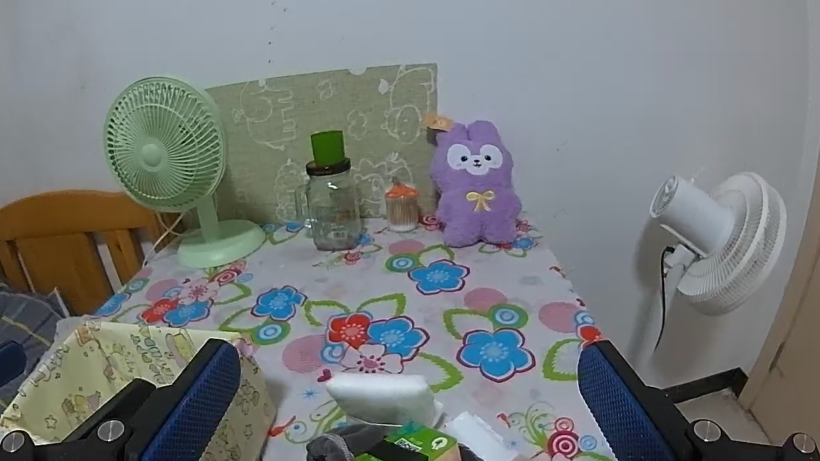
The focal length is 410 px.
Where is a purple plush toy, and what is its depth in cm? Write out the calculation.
Pixel: (479, 205)
Edges: (440, 190), (511, 179)
Size in pixels = sqrt((511 - 440)**2 + (190 - 179)**2) = 72 px
True size ~ 11.9 cm
Depth = focal length * true size / size in pixels = 410 * 11.9 / 72 = 67.8 cm
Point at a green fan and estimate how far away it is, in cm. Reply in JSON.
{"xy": [162, 134], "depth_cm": 48.8}
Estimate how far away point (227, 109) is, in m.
0.70
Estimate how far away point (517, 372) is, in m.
0.37
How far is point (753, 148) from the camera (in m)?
0.70
